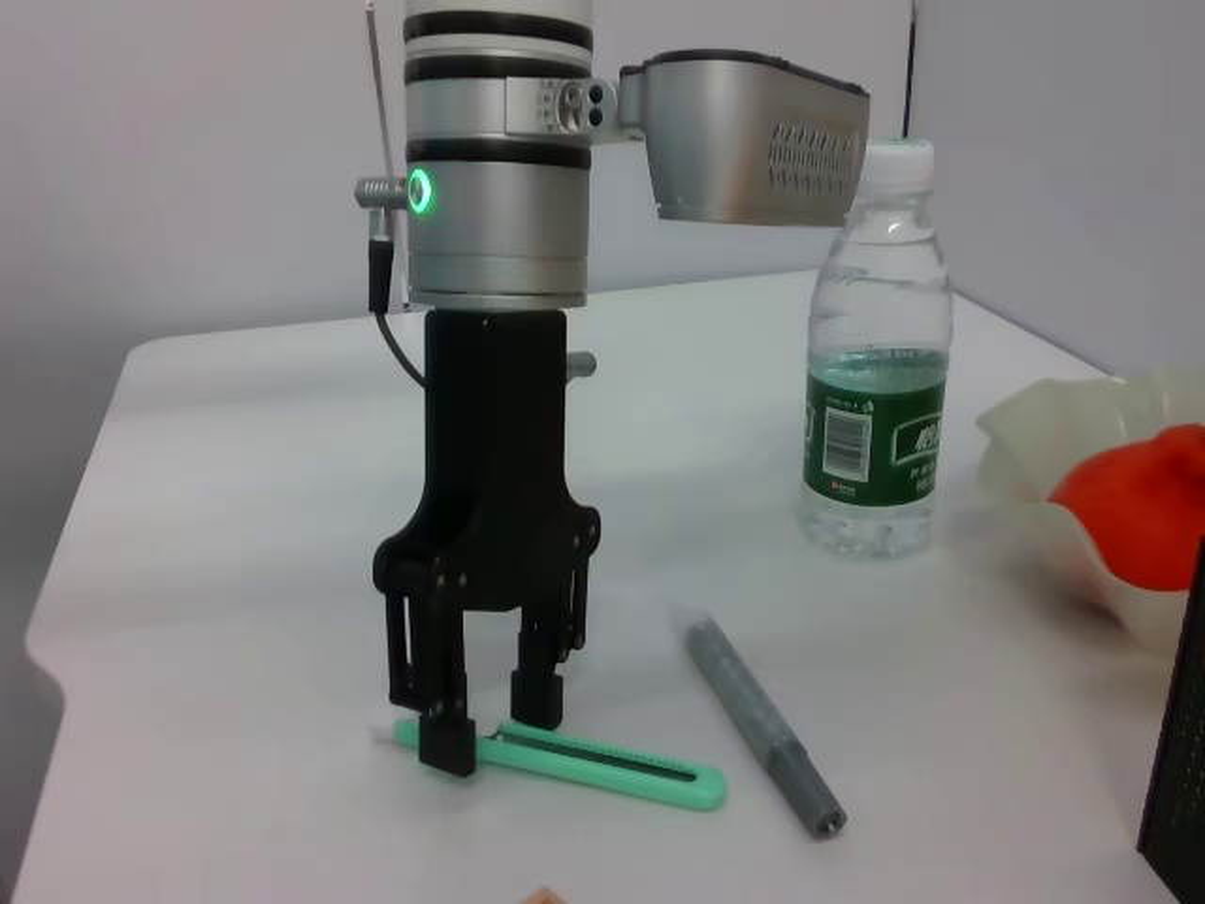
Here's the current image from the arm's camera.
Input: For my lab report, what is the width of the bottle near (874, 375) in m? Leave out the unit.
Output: 0.059
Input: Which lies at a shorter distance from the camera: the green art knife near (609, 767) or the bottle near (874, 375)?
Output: green art knife
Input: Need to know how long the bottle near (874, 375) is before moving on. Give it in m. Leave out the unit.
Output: 0.181
